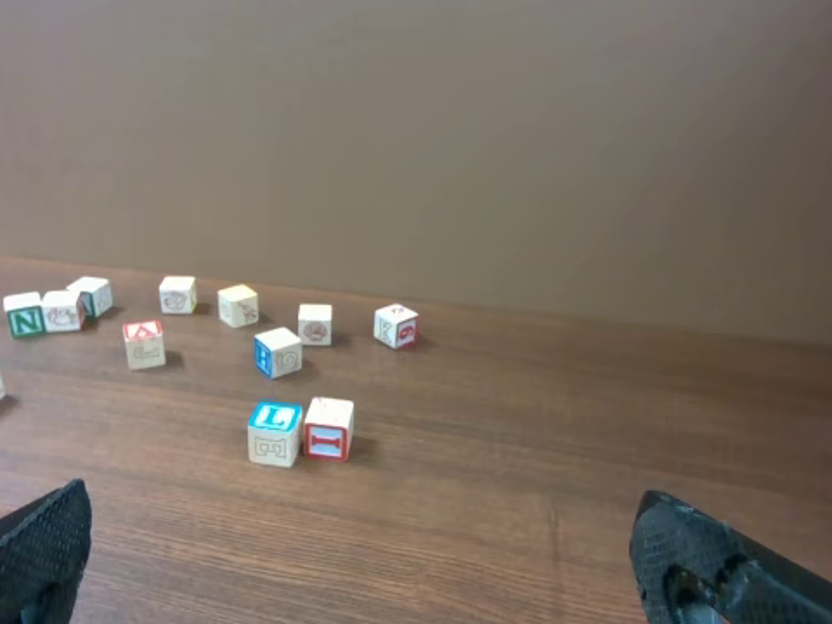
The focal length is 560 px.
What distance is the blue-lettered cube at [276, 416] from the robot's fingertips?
29.2 cm.
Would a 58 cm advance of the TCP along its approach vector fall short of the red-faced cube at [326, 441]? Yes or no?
No.
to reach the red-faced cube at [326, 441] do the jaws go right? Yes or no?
No.
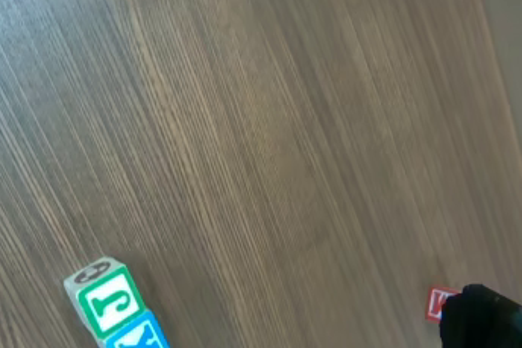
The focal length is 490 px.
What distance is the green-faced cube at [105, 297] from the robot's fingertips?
18.1 cm.
